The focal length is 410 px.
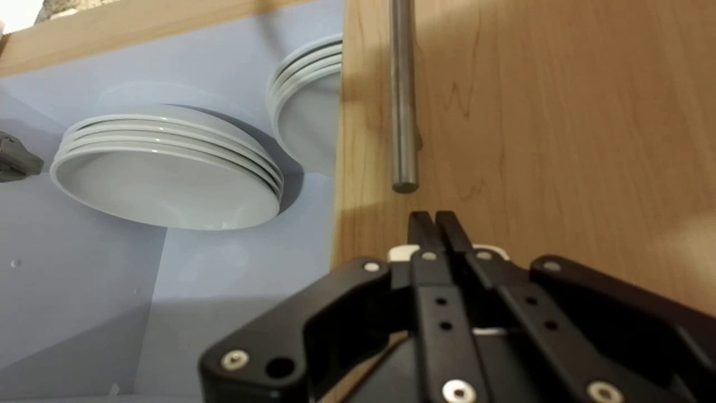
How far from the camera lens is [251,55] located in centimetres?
37.3

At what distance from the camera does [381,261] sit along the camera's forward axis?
125 mm

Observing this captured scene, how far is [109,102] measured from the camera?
0.442m

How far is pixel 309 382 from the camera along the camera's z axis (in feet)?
0.296

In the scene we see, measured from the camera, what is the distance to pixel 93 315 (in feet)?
1.753

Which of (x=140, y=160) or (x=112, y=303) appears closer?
(x=140, y=160)

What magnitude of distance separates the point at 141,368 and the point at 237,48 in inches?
18.65

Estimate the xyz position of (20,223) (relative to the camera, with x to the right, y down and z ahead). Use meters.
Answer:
(-0.377, 0.024, 0.455)

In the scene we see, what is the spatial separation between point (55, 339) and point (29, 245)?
0.116 meters

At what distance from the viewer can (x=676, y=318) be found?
98 mm

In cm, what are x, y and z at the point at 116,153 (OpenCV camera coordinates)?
(-23.6, -4.7, 39.5)

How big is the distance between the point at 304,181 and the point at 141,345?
335 millimetres

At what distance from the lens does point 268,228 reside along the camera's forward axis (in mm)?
582

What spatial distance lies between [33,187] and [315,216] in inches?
12.92

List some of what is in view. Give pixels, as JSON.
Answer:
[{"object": "steel handle", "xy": [404, 101]}]

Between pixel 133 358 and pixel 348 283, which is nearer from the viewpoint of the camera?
pixel 348 283

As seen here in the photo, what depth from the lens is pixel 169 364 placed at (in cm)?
57.0

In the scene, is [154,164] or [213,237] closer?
[154,164]
